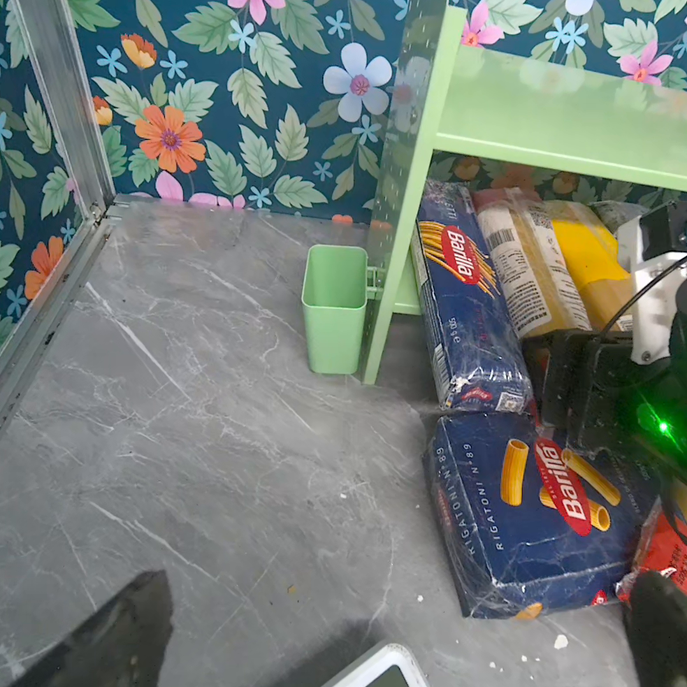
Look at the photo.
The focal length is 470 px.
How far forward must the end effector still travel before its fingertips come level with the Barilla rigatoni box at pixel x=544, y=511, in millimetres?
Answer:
222
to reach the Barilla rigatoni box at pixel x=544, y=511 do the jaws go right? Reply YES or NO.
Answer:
YES.
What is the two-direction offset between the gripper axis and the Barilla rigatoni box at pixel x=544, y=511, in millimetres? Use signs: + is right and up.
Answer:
121, -211
